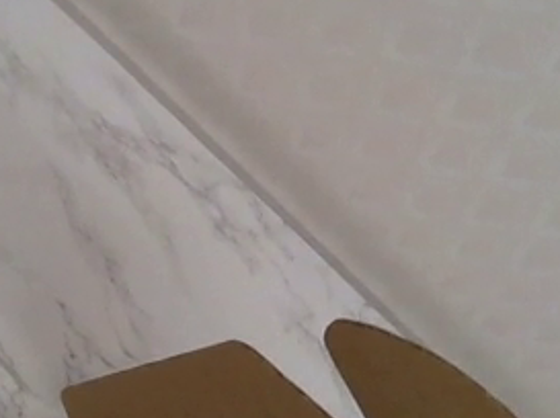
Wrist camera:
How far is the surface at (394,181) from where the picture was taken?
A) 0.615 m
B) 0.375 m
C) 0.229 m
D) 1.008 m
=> A
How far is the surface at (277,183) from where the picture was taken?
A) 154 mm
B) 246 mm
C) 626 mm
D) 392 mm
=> C
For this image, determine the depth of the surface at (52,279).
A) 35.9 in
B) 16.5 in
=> B
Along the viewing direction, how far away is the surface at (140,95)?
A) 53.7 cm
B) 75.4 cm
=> A
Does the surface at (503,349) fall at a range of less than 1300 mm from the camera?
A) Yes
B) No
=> A
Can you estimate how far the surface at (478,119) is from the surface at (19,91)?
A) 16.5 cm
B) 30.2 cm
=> B
